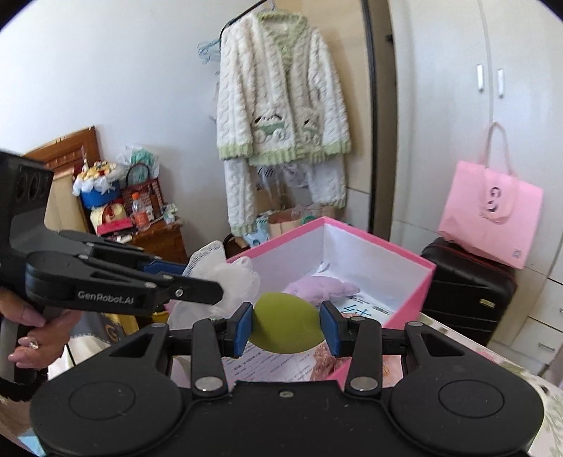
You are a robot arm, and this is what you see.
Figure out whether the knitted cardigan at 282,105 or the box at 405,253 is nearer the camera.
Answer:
the box
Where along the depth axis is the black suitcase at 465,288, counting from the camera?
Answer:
approximately 0.650 meters
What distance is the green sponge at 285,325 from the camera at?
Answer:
approximately 0.136 meters
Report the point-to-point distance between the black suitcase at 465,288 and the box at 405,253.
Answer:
approximately 0.511 meters
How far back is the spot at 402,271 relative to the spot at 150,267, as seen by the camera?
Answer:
approximately 0.127 meters
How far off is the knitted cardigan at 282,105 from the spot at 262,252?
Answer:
approximately 0.729 meters
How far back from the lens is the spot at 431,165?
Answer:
approximately 0.797 meters
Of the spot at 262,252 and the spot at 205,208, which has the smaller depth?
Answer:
the spot at 262,252
